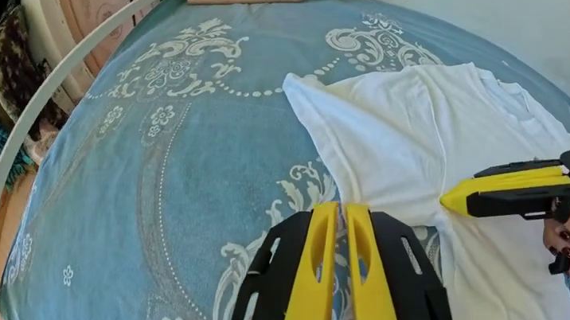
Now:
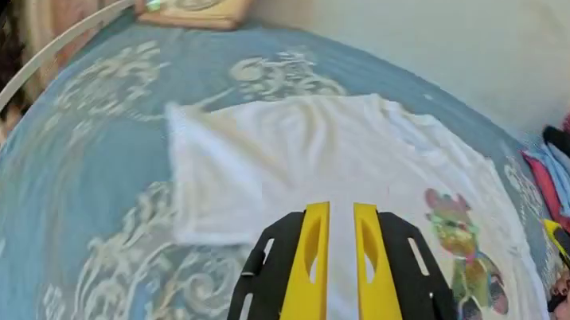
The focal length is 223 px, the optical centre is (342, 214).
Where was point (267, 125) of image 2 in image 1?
[394, 96]
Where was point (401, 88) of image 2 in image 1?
[482, 55]
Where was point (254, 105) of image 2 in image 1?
[372, 76]
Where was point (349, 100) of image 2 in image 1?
[451, 70]
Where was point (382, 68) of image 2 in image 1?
[458, 34]
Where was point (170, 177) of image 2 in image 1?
[315, 158]
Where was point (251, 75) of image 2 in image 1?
[350, 45]
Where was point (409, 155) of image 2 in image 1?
[513, 125]
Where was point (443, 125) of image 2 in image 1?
[527, 93]
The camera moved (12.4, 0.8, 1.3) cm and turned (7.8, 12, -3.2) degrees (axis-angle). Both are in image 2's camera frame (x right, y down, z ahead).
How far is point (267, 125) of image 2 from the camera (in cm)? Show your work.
In image 1: (394, 96)
Lens distortion: too large to triangulate
Estimated depth ≈ 29.1 cm
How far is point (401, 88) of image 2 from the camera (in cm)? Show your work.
In image 1: (482, 55)
Lens distortion: too large to triangulate
Estimated depth ≈ 52.3 cm
